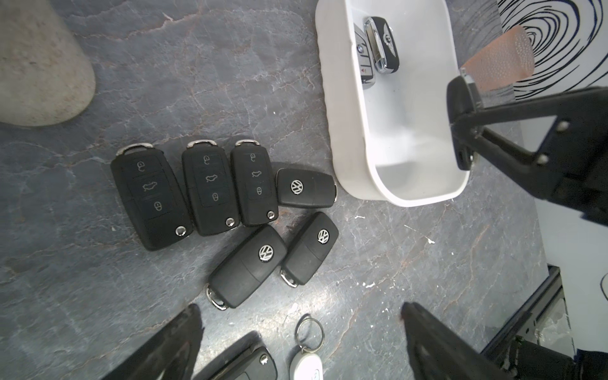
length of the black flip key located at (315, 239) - 68 mm
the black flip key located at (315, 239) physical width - 35 mm
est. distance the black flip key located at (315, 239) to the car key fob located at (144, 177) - 140 mm
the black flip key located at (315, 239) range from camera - 198 mm
